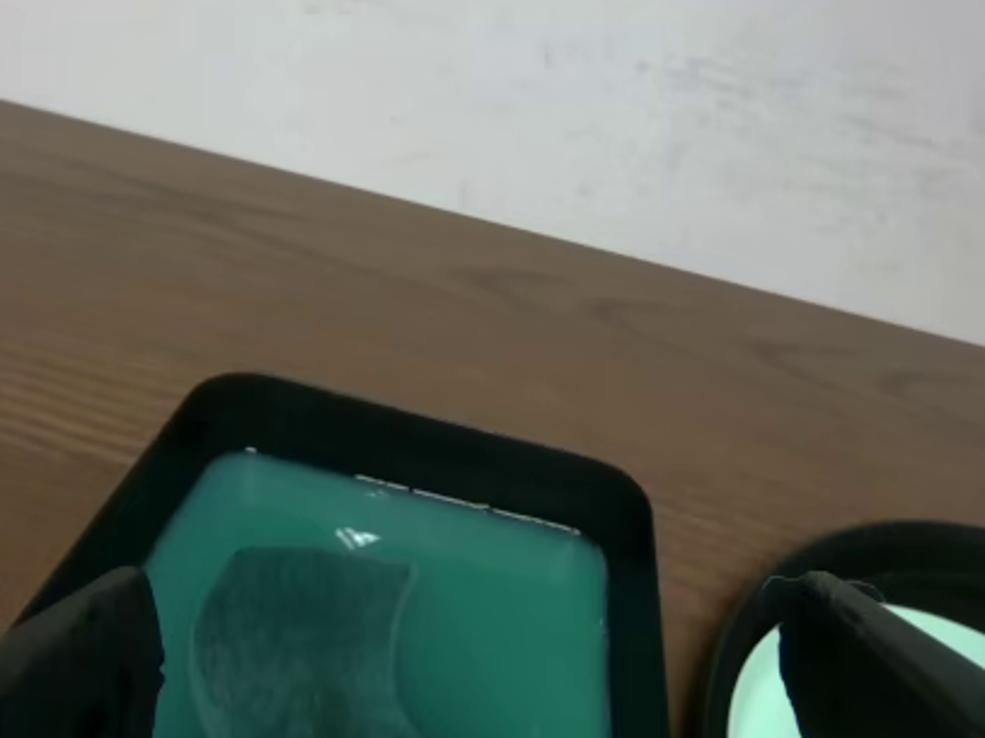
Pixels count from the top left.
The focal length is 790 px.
(1) Give the two-axis move, ignoring depth, that centers the gripper on the green sponge near (298,615).
Solution: To face the green sponge near (298,615) head-on, the hand should translate 55 millimetres left and 120 millimetres down.
